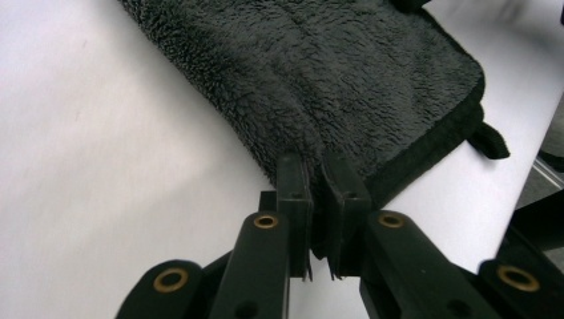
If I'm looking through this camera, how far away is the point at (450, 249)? 139mm
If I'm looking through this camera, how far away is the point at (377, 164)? 115mm
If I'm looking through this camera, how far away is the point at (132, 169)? 118mm
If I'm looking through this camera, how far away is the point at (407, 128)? 132mm
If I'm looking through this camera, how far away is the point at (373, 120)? 128mm
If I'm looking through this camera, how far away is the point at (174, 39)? 116mm
